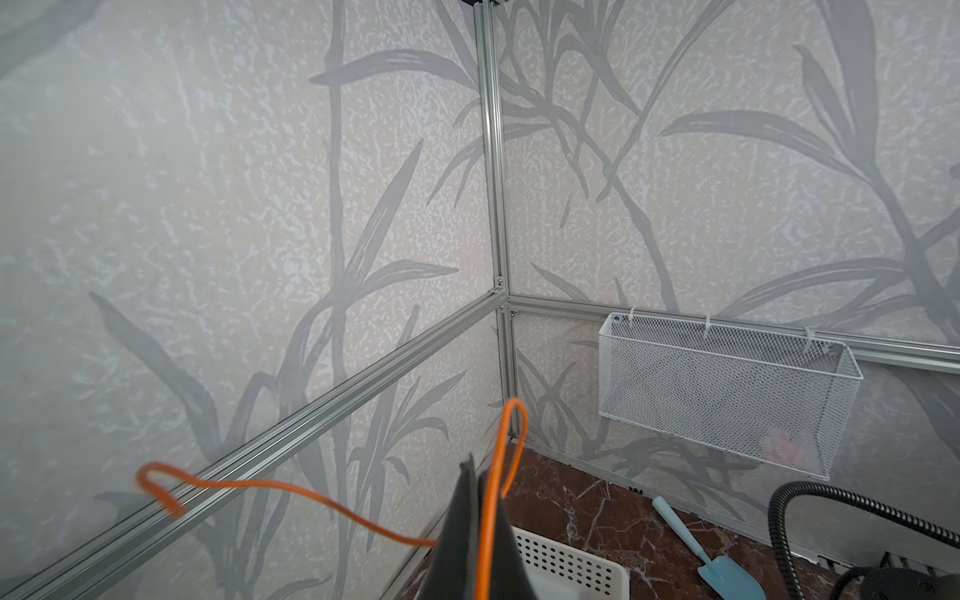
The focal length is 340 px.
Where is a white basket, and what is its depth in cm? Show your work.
Location: (751, 392)
Edges: (704, 444), (739, 326)
Span in pixels = √((739 − 704)² + (444 − 326)²) = 123 px
Actual span ≈ 20.2 cm
Depth = focal length × actual span ÷ span in pixels = 340 × 20.2 ÷ 123 = 55.8 cm
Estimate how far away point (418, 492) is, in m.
0.687
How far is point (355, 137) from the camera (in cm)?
48.3
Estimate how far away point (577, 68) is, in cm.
62.6
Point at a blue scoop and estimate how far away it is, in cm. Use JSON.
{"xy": [721, 571], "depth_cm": 57.4}
